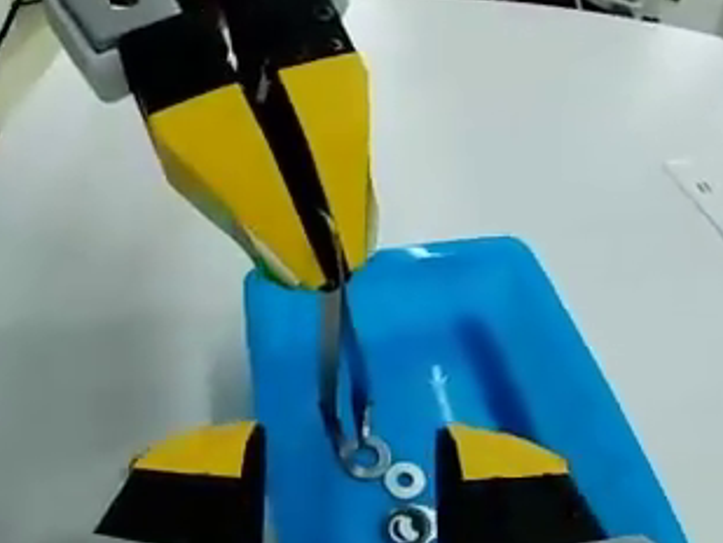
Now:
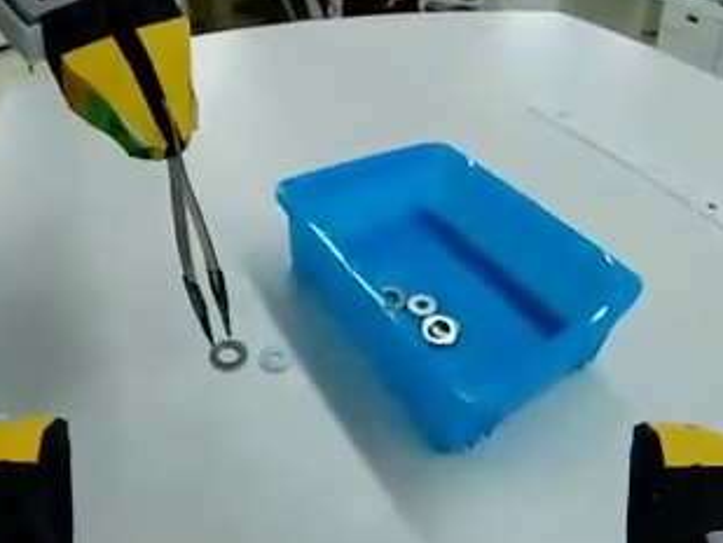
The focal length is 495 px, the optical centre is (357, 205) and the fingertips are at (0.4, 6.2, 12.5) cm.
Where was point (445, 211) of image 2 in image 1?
[497, 328]
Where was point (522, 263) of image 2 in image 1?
[558, 430]
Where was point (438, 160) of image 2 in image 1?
[509, 258]
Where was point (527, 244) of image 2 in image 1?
[567, 407]
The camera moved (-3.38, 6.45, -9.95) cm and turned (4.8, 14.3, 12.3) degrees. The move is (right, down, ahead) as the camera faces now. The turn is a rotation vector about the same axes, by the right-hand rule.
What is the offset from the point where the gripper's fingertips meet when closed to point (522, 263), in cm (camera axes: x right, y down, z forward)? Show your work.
In image 1: (558, 430)
Lens distortion: too large to triangulate
Depth ~ 27.5 cm
Right of the camera ~ 9.6 cm
Down from the camera ~ 3.3 cm
From the fingertips = (right, down, depth) - fingertips = (9.6, 3.3, 27.5) - (0.4, 6.2, 12.5) = (9.2, -2.9, 15.0) cm
Would the fingertips close on that exact spot? no
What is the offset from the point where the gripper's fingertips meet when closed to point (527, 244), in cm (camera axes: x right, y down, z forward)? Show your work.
In image 1: (567, 407)
Lens distortion: too large to triangulate
Depth ~ 27.0 cm
Right of the camera ~ 9.7 cm
Down from the camera ~ 2.2 cm
From the fingertips = (right, down, depth) - fingertips = (9.7, 2.2, 27.0) - (0.4, 6.2, 12.5) = (9.3, -4.0, 14.5) cm
Would the fingertips close on that exact spot? no
